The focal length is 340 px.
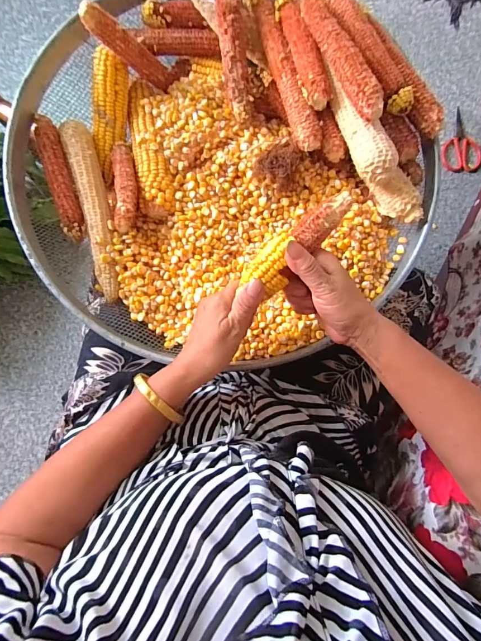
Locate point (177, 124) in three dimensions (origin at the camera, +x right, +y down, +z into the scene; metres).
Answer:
(-0.082, -0.258, 0.454)

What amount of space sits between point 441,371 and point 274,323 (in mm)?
185

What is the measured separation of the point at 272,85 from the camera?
0.427m

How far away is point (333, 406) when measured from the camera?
1.341ft

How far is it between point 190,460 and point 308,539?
0.129m

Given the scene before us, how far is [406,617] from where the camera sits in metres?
0.189

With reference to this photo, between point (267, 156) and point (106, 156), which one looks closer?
point (267, 156)

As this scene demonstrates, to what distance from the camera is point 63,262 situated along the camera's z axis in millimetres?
822

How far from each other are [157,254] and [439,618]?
43.2 cm

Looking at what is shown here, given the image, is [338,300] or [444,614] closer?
[444,614]

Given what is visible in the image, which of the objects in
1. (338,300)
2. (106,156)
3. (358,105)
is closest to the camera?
(338,300)

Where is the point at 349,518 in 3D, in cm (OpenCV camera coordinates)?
(7.9, 14.1, 23.8)

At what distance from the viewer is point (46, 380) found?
0.837 metres

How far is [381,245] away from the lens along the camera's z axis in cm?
42.2

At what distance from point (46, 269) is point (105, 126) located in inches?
8.16

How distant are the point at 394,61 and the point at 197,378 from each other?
0.409m

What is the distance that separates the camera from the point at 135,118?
1.508 feet

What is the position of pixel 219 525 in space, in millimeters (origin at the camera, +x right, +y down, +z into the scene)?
(-13, 133, 222)

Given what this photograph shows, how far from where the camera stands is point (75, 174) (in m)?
0.437

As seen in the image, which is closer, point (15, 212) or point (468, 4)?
point (15, 212)

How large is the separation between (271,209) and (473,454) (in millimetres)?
346

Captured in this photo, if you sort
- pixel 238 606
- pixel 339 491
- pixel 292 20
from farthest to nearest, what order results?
pixel 292 20, pixel 339 491, pixel 238 606

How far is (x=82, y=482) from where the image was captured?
289 mm
